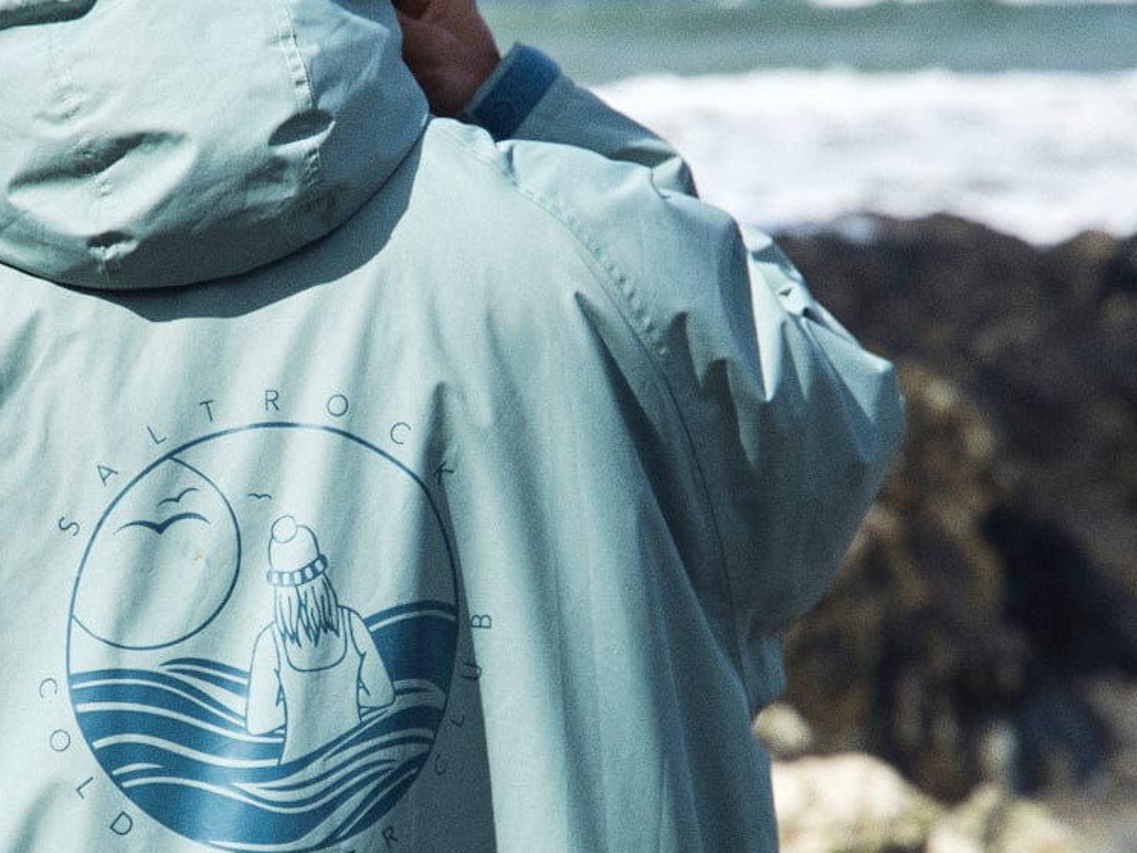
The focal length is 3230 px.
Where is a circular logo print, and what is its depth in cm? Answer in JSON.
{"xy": [266, 637], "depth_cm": 185.2}
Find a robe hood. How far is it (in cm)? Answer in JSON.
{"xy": [159, 83], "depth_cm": 179.3}
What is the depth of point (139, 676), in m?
1.850
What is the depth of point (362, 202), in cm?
184.9
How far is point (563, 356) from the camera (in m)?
1.852
